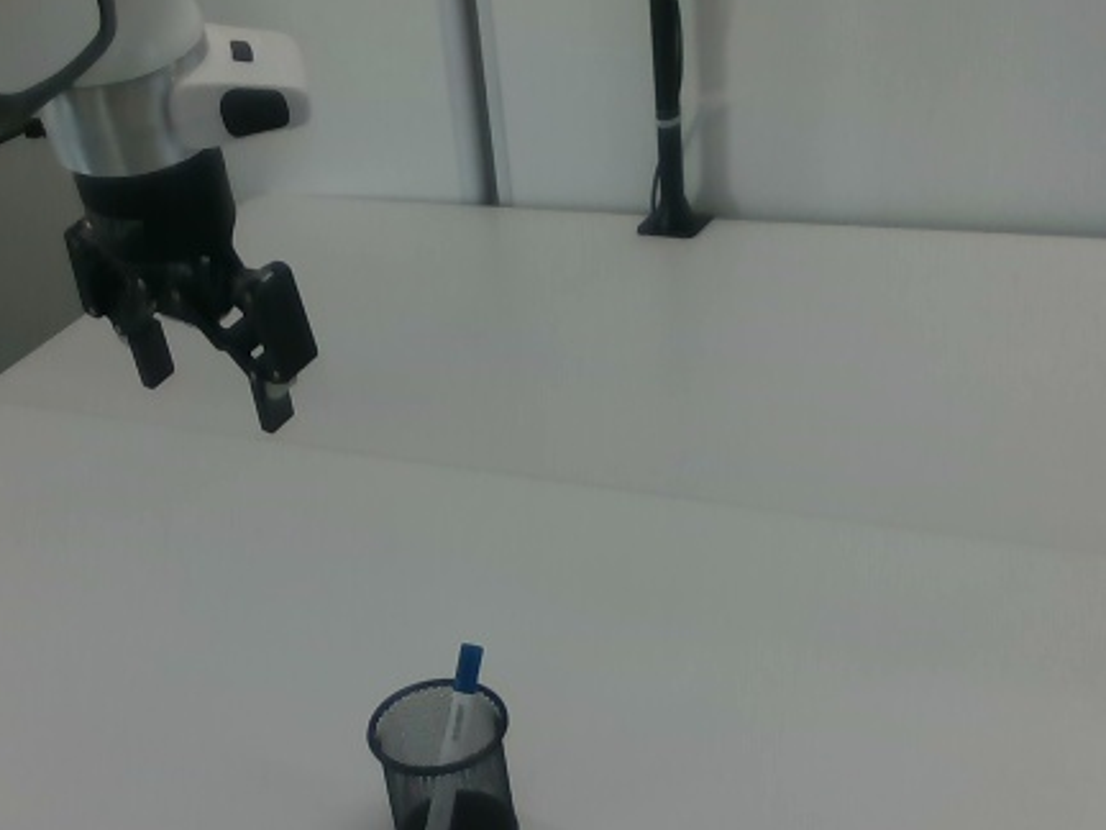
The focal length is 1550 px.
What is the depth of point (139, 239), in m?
0.778
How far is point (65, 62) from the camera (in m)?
0.658
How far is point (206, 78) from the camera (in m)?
0.731
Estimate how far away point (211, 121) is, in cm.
74.3
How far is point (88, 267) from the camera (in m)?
0.860
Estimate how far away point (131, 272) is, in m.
0.840
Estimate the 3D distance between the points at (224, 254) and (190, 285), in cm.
2.8
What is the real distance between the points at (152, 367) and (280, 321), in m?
0.132
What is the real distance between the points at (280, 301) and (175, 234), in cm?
6.3
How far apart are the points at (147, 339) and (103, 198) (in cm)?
13.7
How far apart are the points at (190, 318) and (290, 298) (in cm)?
5.9
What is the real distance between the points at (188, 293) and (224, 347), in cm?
3.4
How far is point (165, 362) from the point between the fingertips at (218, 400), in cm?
4.6
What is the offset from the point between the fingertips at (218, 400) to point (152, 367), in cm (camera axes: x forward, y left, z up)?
1.0, 4.0, 2.0
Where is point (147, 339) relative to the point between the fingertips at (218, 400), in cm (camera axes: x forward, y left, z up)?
-0.1, 4.1, 3.5
